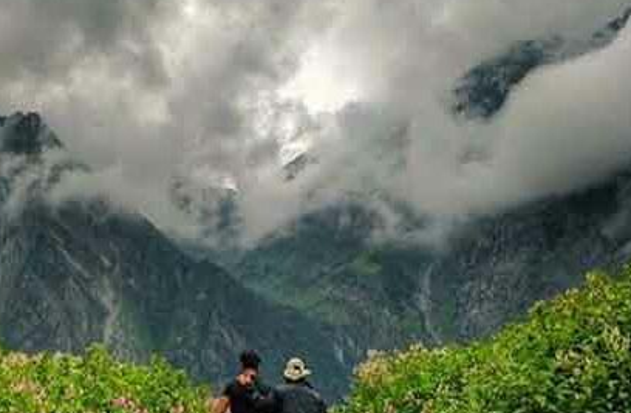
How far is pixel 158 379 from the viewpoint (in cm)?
1876

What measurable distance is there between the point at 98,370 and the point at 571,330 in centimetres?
880

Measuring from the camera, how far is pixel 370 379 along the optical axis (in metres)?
26.4

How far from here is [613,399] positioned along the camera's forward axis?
938cm

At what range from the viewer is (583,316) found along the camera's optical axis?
39.4ft

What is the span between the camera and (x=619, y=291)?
42.2 ft

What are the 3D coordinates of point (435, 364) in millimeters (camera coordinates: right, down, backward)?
(2347, 3113, -19680)

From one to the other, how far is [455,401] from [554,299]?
436 centimetres

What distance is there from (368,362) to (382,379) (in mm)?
4009

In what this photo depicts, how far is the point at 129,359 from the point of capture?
21.5 meters

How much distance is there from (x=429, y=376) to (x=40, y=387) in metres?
7.82

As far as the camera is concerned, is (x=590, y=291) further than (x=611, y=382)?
Yes

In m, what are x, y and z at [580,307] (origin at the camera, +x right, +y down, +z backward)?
(3.50, 1.35, -13.51)

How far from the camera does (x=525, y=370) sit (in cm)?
1064

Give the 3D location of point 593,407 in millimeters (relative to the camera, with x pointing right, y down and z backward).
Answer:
(2545, 1859, -9325)

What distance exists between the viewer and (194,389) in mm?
23822

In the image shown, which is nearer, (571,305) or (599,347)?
(599,347)

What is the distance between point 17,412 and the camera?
774 cm

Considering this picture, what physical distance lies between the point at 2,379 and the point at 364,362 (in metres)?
18.4

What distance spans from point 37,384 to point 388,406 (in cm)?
813
